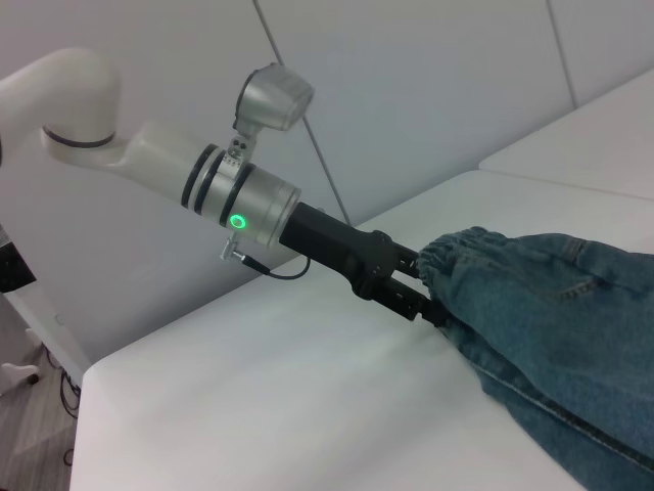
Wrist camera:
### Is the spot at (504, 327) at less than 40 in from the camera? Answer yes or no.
yes

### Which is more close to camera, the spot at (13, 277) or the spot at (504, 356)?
spot at (504, 356)

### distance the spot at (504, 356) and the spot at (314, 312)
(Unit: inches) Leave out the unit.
10.5

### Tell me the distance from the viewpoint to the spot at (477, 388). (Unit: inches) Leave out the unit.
17.7

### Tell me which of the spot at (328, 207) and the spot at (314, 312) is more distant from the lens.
spot at (328, 207)

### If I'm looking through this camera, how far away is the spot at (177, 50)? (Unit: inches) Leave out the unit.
29.0

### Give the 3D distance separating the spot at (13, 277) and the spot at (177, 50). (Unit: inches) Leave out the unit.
42.4

